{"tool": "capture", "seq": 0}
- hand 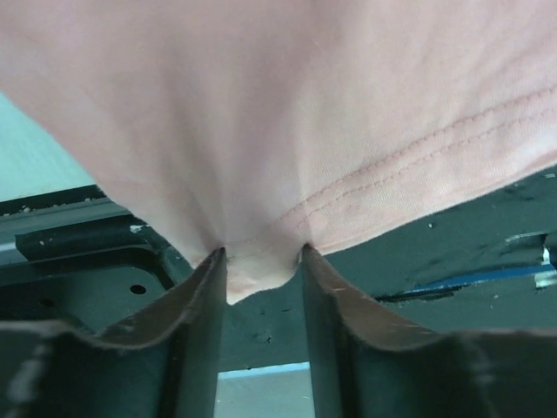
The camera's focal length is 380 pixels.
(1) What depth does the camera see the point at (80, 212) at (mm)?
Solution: 134 mm
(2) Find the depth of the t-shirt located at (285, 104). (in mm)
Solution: 108 mm
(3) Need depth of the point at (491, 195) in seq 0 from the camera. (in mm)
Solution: 138 mm
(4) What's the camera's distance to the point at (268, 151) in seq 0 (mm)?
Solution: 116 mm
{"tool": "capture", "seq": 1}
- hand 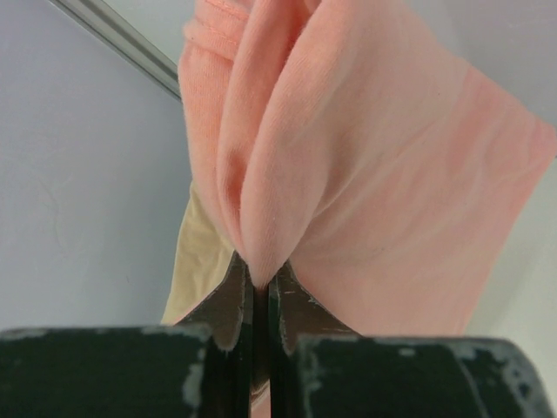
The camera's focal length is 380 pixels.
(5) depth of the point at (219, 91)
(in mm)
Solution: 120 mm
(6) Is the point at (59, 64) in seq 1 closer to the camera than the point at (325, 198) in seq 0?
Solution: Nope
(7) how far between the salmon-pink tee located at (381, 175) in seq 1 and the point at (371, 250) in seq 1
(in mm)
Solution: 35 mm
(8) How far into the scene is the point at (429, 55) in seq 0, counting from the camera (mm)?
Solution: 103 mm
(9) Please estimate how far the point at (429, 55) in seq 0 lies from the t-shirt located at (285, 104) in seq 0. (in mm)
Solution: 41 mm
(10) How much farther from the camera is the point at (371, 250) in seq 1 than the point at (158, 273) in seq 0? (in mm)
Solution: 23 mm
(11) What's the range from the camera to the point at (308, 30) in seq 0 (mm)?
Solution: 97 mm
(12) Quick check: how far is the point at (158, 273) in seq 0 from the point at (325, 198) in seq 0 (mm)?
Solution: 74 mm
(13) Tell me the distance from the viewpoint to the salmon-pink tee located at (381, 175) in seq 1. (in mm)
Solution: 165 mm
